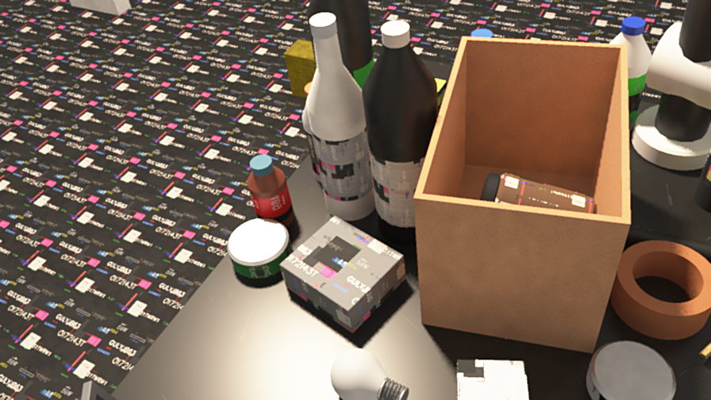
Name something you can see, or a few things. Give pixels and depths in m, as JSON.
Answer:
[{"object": "can", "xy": [259, 248], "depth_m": 0.852}, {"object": "bulb", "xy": [363, 378], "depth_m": 0.681}, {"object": "bottle", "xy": [339, 128], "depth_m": 0.798}]

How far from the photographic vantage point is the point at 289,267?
0.805 meters

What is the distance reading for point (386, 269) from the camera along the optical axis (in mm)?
787

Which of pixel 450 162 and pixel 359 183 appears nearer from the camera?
pixel 450 162

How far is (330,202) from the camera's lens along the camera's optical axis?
909 millimetres

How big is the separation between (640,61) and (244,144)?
1.807 m

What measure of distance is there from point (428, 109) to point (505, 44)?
169 mm

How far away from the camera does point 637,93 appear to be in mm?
936

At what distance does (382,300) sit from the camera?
80.8 cm

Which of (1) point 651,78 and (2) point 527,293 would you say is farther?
(1) point 651,78

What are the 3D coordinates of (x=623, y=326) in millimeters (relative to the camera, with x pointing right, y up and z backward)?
(316, -149, -749)

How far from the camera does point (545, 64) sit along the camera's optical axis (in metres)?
0.813

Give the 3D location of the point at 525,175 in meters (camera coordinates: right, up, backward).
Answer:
(0.252, 0.036, -0.940)

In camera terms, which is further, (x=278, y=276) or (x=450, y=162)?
(x=278, y=276)

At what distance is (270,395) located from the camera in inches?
28.95

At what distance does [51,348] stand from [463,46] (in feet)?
5.409

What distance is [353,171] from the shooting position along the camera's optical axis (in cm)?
85.2

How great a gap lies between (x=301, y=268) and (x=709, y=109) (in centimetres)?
58.5
